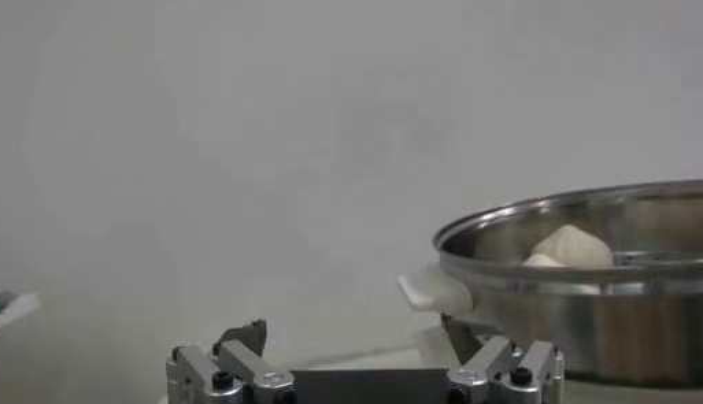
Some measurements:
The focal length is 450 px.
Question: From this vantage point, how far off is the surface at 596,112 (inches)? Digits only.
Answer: 26.5

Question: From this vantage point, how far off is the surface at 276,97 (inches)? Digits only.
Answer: 25.7

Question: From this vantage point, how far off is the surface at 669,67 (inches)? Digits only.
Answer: 26.4

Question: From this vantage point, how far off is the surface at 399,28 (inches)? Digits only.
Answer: 25.5

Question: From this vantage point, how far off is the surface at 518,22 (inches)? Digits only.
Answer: 25.8

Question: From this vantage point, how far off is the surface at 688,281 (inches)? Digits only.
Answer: 9.7

